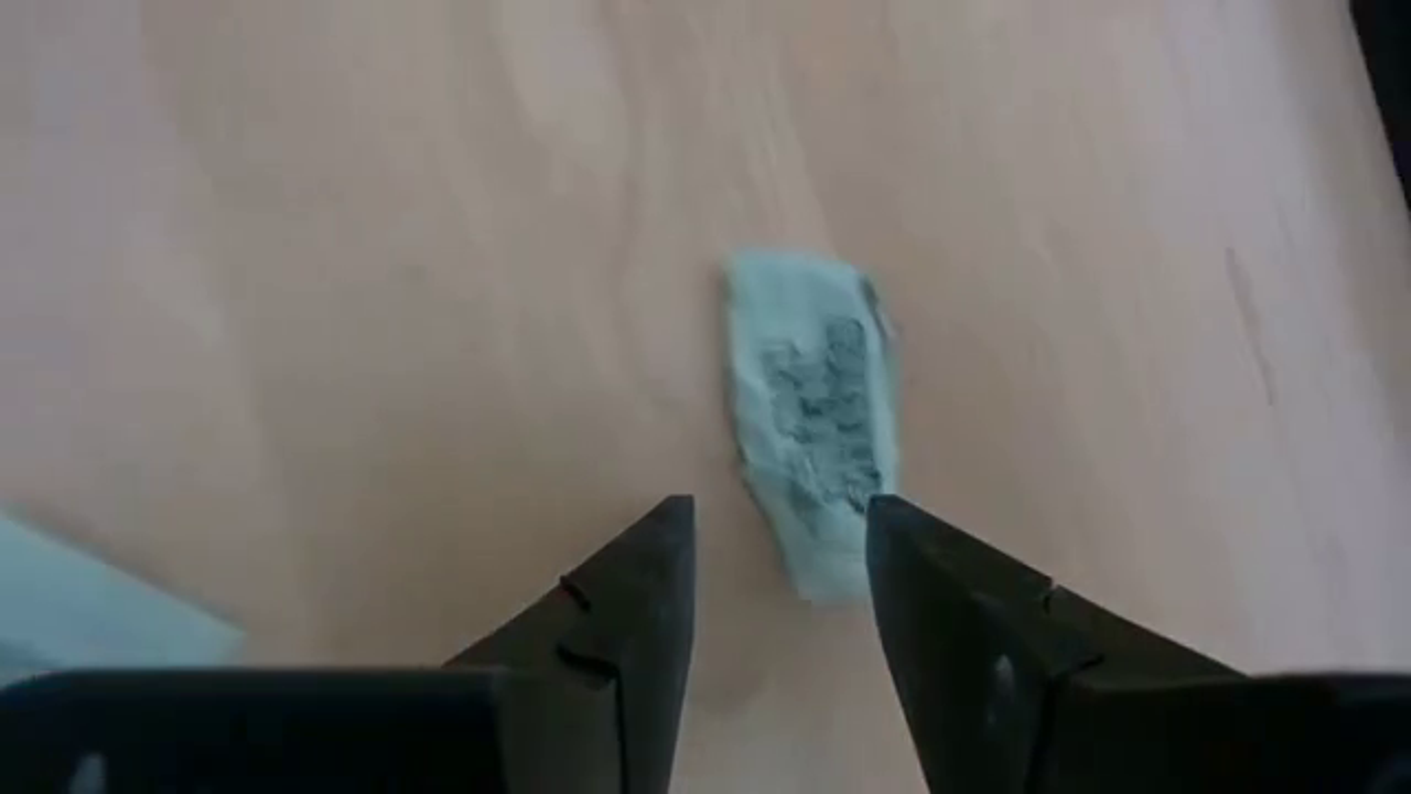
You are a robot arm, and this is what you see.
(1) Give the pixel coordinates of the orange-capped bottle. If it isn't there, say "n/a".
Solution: n/a
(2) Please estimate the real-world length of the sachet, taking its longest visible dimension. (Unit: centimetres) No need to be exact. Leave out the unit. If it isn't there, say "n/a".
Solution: 6
